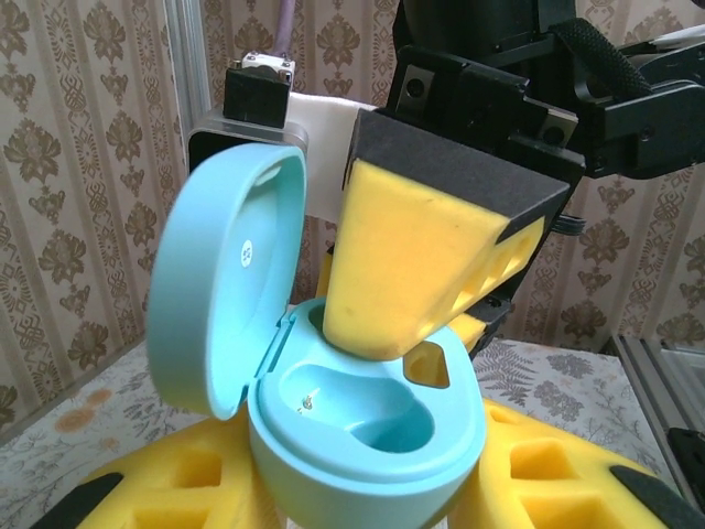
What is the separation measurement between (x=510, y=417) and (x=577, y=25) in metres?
0.175

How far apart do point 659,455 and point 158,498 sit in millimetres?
576

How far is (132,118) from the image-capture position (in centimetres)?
63.6

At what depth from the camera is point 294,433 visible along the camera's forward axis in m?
0.061

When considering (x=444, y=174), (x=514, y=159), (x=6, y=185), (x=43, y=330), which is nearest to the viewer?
(x=444, y=174)

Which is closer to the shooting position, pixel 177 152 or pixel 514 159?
pixel 514 159

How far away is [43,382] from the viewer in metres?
0.551

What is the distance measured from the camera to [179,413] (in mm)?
519

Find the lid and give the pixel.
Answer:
(221, 287)

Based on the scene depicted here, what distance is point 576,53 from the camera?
0.181m

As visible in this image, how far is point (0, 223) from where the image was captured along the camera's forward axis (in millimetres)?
479

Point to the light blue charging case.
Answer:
[364, 442]

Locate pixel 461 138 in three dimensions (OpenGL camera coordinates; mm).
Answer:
(32, 39, -131)

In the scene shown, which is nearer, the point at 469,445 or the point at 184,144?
the point at 469,445

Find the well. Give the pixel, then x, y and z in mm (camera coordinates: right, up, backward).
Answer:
(353,402), at (-1, -25, -78)

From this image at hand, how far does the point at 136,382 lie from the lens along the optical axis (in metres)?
0.570

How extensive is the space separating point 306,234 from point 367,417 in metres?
0.717

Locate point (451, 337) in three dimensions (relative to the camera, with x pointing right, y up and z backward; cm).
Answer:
(2.0, -1.6, -9.2)

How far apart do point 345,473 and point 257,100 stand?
0.133 m

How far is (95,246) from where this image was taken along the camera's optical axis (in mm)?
604
